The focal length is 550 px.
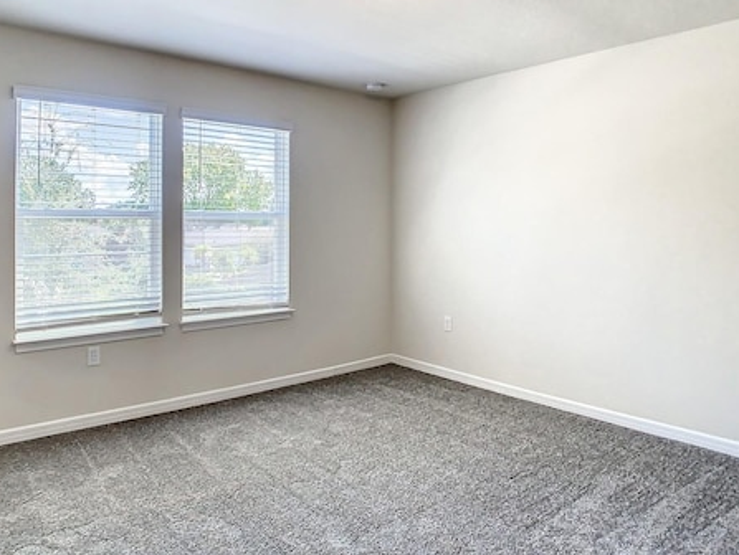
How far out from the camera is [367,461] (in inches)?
125

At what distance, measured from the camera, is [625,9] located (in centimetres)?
300

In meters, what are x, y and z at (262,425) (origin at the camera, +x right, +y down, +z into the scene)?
(-0.71, 0.97, 3.67)

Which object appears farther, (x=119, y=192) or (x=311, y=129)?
(x=311, y=129)

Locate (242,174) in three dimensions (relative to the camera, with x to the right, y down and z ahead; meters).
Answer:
(-0.99, -0.80, 4.19)

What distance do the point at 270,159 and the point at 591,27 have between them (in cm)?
244

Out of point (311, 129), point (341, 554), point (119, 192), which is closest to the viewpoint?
point (341, 554)

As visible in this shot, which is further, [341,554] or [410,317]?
[410,317]

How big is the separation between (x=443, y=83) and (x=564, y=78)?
103cm

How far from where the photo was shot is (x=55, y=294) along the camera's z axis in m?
3.38

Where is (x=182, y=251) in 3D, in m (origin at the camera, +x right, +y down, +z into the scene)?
(-1.35, -0.19, 3.90)

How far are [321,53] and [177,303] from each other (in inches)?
79.8

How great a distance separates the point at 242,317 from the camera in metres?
4.24

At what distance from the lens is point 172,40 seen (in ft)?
11.1

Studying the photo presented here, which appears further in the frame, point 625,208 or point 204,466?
point 625,208

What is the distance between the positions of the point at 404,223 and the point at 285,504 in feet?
10.0

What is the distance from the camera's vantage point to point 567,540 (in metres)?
2.42

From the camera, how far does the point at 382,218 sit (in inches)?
205

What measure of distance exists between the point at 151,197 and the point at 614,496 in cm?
326

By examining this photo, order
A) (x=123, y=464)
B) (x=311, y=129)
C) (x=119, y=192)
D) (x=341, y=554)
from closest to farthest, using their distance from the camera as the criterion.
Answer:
(x=341, y=554) < (x=123, y=464) < (x=119, y=192) < (x=311, y=129)

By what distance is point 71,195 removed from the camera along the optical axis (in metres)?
3.38

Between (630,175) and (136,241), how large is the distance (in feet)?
10.9

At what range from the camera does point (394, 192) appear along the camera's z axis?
5226 millimetres
